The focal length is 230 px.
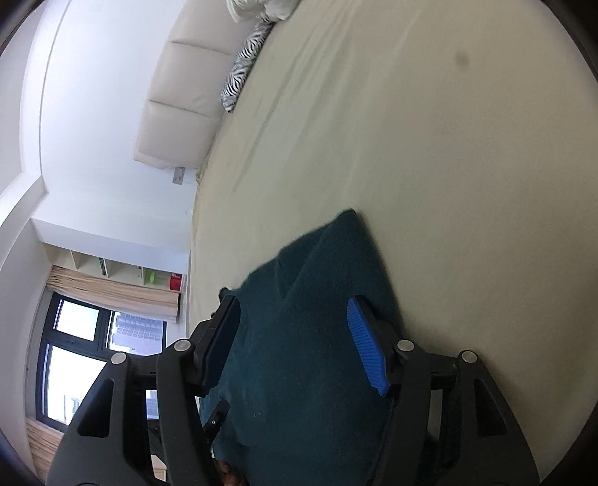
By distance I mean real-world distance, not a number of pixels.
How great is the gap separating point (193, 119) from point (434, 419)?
75.13 inches

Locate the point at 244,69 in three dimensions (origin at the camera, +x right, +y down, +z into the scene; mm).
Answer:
(-272, -995, 1022)

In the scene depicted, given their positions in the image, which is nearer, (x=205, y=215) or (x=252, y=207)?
(x=252, y=207)

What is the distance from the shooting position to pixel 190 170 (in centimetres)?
195.4

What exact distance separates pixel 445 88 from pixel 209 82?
1.685 m

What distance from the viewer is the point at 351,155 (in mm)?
190

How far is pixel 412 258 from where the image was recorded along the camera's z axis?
125 millimetres

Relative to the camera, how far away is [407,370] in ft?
0.223

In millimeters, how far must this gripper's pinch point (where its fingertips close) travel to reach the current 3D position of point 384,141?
138

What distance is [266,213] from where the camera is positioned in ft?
1.104

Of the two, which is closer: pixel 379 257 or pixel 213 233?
pixel 379 257

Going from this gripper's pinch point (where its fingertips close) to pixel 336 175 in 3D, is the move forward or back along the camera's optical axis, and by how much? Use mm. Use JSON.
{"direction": "forward", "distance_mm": 76}

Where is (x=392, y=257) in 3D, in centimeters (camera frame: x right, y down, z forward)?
(6.3, 0.7, 13.9)

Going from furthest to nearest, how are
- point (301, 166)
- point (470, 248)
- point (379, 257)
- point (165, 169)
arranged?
point (165, 169)
point (301, 166)
point (379, 257)
point (470, 248)

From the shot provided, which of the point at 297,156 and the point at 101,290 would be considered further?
the point at 101,290

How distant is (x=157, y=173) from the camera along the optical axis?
1.871 m

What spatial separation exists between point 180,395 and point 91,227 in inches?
99.92

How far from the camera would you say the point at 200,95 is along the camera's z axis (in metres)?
1.318

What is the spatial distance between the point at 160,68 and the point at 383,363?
193.2cm

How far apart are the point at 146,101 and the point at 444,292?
205.3cm

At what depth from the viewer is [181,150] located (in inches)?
64.75

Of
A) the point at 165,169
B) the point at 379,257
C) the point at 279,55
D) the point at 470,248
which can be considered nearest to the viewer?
the point at 470,248

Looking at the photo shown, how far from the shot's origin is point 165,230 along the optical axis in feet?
6.799

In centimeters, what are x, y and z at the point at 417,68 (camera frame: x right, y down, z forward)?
(9.9, -14.1, 12.5)

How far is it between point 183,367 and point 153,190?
2384 millimetres

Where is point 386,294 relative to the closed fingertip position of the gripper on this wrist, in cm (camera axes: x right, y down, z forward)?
(5.6, -0.8, 0.2)

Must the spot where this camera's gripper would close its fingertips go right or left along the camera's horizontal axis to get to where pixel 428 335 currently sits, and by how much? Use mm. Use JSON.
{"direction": "right", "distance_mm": 73}
